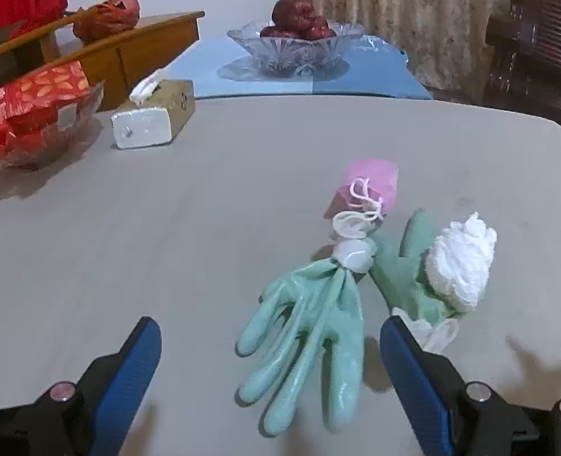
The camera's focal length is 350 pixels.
600 millimetres: is the pink face mask at pixel (x=368, y=188) farther than that from the camera? (yes/no)

no

Work out how far the grey table at pixel (x=97, y=259) is from the camera's viewpoint.

286 millimetres

For this image, determine the depth of the tissue box at pixel (x=151, y=117).

412 millimetres

Given pixel (x=15, y=403) and the red packet at pixel (x=29, y=117), return the one closer to the camera.

pixel (x=15, y=403)

Determine whether the crumpled white glove at pixel (x=463, y=259) or pixel (x=110, y=184) is closer to the camera.

the crumpled white glove at pixel (x=463, y=259)

From where this photo was taken, how far away is the green rubber glove at pixel (x=308, y=333)?

206 millimetres

pixel (x=353, y=410) vs pixel (x=118, y=212), which is further away

pixel (x=118, y=212)

